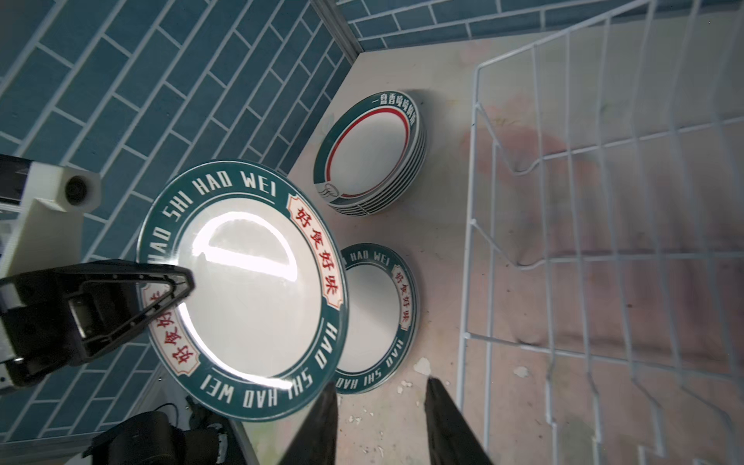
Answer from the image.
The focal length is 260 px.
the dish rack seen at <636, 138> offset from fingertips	right by 26.5cm, up by 5.8cm, forward by 21.8cm
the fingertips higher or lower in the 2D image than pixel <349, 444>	higher
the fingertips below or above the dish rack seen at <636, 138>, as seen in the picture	below
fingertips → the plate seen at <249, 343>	14.7cm
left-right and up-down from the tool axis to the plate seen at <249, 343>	left by 9.7cm, down by 6.7cm
